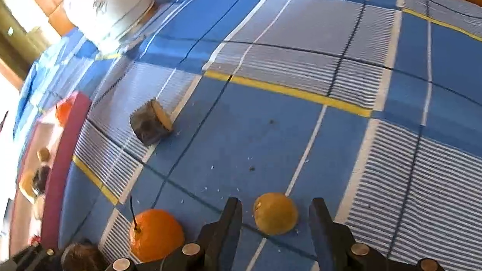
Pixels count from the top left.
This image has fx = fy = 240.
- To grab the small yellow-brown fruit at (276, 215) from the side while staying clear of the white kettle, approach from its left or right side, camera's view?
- right
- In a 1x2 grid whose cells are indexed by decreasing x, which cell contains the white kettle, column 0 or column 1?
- column 1
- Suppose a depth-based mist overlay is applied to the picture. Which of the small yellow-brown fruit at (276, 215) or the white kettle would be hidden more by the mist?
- the white kettle
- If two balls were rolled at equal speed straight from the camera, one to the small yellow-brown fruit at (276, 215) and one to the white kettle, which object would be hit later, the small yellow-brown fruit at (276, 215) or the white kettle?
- the white kettle
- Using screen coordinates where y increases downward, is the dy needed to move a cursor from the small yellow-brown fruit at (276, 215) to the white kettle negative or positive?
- negative
